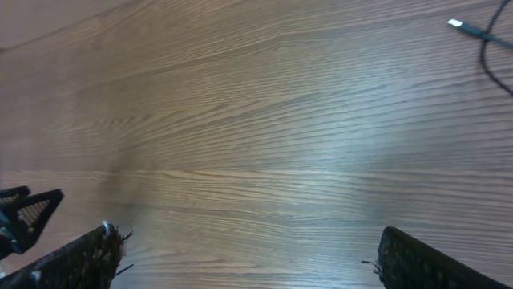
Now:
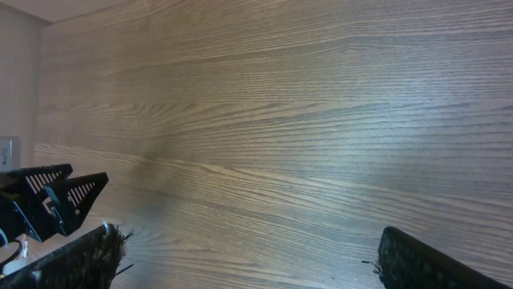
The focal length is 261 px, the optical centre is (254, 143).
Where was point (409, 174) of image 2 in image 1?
[344, 155]
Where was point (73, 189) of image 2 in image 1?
[24, 208]
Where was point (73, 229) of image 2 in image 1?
[27, 246]
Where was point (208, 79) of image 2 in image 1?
[160, 88]
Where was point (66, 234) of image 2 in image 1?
[21, 252]
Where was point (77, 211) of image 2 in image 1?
[31, 229]
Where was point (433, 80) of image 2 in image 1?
[354, 67]
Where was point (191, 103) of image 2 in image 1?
[147, 114]
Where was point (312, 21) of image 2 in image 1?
[246, 24]
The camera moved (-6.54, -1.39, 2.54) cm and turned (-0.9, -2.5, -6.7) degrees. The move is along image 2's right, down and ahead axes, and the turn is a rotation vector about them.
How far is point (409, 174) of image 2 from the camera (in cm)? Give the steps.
Match in image 1: (344, 155)
Lens distortion: small
Corrected for the turn = (344, 155) rotated by (0.9, 2.5, 6.7) degrees = (355, 162)
Parallax in x = 355 − 409 = -54 px
Pixels from centre = 355 − 254 = 101 px
Depth = (focal length × move right − pixels from centre × move ahead) ÷ parallax = (261 × (-6.54) − 101 × 2.54) ÷ (-54) = (-1706.94 − 256.54) ÷ (-54) = -1963.48 ÷ (-54) = 36.4 cm
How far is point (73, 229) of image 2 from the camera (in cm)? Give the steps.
Match in image 1: (27, 246)
Lens distortion: small
Corrected for the turn = (27, 246) rotated by (0.9, 2.5, 6.7) degrees = (38, 212)
Parallax in x = 38 − 73 = -35 px
Pixels from centre = 38 − 254 = -216 px
Depth = (focal length × move right − pixels from centre × move ahead) ÷ parallax = (261 × (-6.54) − (-216) × 2.54) ÷ (-35) = (-1706.94 − (-548.64)) ÷ (-35) = -1158.3 ÷ (-35) = 33.1 cm
